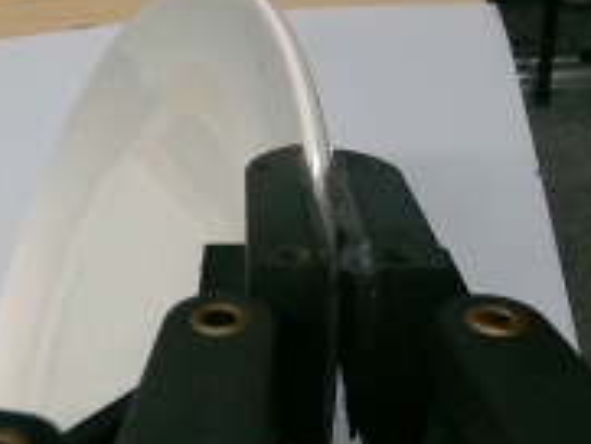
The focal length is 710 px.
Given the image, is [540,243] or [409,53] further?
[409,53]

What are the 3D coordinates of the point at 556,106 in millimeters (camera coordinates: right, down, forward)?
(452, -203, 1249)

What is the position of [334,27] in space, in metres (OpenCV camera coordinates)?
(0.020, -0.103, 0.372)

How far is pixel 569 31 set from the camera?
131.8 cm

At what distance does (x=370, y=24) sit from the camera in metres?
0.370

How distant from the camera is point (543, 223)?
279 mm

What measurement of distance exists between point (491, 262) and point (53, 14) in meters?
0.338

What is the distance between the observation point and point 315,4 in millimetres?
425

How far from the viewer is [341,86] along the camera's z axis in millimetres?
343

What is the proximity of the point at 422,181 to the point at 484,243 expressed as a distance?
0.039 m

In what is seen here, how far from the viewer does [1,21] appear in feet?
1.526

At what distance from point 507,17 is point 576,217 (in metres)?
0.464

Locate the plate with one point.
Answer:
(138, 217)

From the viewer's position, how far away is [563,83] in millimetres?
1277

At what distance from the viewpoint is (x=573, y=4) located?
1355 mm
